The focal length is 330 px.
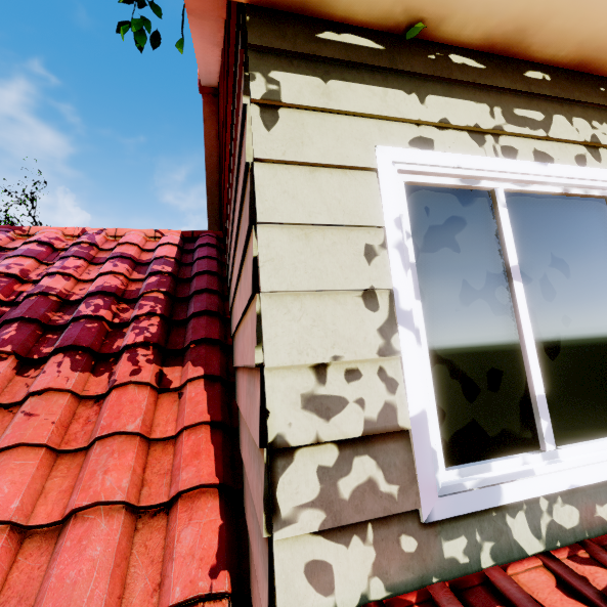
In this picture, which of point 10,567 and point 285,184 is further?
point 10,567

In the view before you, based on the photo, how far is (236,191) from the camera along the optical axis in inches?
74.8

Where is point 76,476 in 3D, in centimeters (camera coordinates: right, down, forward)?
(-129, 98, 189)

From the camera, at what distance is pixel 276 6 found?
1.33 metres

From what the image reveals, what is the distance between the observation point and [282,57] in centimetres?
131

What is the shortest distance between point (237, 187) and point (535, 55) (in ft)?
5.57

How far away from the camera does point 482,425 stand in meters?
1.29

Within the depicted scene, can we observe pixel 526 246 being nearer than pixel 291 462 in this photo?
No

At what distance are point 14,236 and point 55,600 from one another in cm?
447

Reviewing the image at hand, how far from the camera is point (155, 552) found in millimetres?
1644

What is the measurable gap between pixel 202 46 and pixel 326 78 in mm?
2610

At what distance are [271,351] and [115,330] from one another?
2.48 metres

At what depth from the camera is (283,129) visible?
49.0 inches

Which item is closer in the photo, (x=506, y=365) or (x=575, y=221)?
(x=506, y=365)

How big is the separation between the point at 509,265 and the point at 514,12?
1127 millimetres

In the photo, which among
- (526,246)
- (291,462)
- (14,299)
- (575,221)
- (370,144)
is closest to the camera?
(291,462)

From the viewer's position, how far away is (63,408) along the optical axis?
2179 millimetres

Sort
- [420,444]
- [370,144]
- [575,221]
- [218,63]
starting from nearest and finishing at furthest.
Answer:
1. [420,444]
2. [370,144]
3. [575,221]
4. [218,63]

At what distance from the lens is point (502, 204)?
149cm

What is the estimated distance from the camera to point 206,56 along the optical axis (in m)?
3.51

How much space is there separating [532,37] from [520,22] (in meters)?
0.14

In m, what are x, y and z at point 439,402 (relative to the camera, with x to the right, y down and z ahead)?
(0.52, 0.38, 1.26)

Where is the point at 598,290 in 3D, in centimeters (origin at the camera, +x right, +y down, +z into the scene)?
(143, -7, 158)
